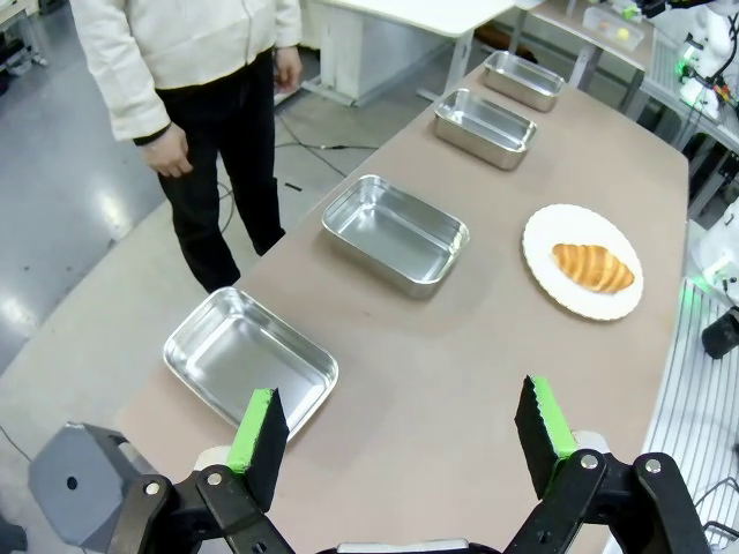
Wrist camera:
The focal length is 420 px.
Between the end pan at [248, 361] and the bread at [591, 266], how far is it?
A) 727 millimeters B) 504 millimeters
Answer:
B
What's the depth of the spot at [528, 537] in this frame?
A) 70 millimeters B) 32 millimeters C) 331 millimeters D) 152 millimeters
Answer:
A
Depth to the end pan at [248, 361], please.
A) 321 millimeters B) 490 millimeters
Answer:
B
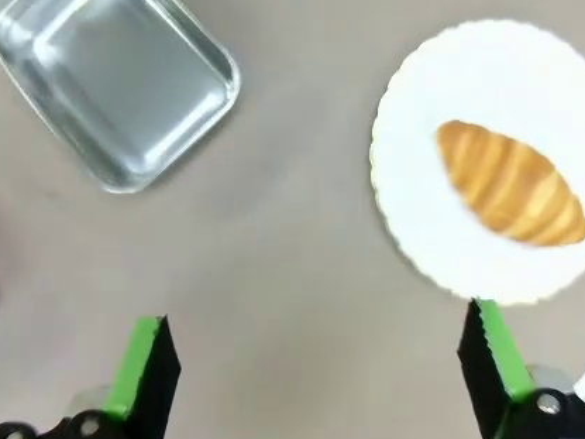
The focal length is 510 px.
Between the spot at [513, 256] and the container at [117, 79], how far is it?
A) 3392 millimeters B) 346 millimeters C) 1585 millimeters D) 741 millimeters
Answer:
B
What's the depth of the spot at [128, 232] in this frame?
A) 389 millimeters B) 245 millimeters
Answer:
A
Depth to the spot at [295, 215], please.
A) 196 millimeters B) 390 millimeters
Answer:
B
